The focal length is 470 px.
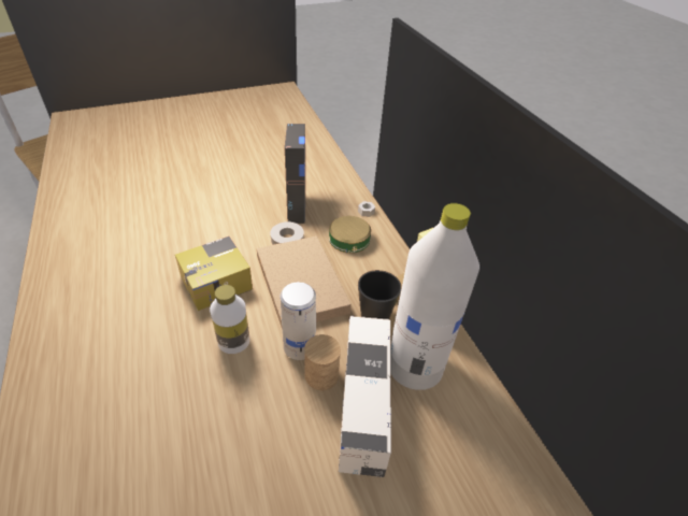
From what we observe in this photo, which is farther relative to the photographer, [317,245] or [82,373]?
[317,245]

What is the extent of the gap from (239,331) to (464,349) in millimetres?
371

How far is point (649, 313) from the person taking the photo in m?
0.89

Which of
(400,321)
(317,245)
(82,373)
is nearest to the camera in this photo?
(400,321)

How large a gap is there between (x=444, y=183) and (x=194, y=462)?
3.590 feet

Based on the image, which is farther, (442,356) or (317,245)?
(317,245)

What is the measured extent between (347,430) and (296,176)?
0.51m

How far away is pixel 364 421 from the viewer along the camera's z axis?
2.005ft

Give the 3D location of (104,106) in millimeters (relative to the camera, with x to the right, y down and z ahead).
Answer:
(-719, -454, 1370)

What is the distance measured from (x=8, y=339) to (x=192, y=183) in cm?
117.2

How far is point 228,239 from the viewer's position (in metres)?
0.88

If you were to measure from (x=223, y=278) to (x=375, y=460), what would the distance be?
0.39 meters

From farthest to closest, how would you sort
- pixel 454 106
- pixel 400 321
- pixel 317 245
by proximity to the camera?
pixel 454 106 → pixel 317 245 → pixel 400 321

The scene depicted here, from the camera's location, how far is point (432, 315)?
615 millimetres

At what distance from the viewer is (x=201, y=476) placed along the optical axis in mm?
618

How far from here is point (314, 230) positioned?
39.32 inches

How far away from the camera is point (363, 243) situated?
94.3 centimetres

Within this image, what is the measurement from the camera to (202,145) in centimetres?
123.1

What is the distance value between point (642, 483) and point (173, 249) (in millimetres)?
1049

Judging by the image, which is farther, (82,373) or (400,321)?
(82,373)

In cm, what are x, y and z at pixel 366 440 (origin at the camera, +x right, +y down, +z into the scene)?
(2.7, 22.8, 59.4)

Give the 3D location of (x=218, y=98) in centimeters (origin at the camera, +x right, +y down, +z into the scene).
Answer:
(-38.9, -49.4, 143.7)

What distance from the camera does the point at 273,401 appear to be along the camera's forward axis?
2.313ft
